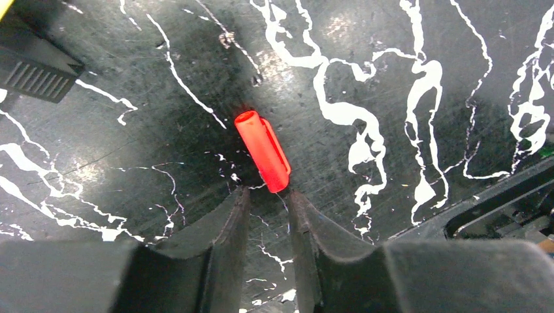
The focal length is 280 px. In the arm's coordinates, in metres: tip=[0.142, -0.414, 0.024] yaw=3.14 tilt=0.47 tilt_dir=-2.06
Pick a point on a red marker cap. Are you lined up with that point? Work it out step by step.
Red marker cap: at (255, 128)
Where the gripper would land: (265, 188)
Error right in the picture ≈ -0.006 m
Error up in the picture ≈ 0.039 m
Picture right, in the arm's axes = (cos(yaw), sin(yaw)) = (cos(3.14), sin(3.14)) = (-1.000, 0.002)
Picture up, in the arm's axes = (-sin(yaw), cos(yaw)) = (-0.002, -1.000)
Move = error right × picture right + error up × picture up = -0.006 × (-1.000, 0.002) + 0.039 × (-0.002, -1.000) = (0.006, -0.039) m
New position = tip + move = (0.142, -0.414) + (0.006, -0.039) = (0.148, -0.453) m
Length of the move = √(0.006² + (-0.039)²) = 0.039 m
Lined up (within 0.02 m)? 0.039 ≥ 0.02, so no
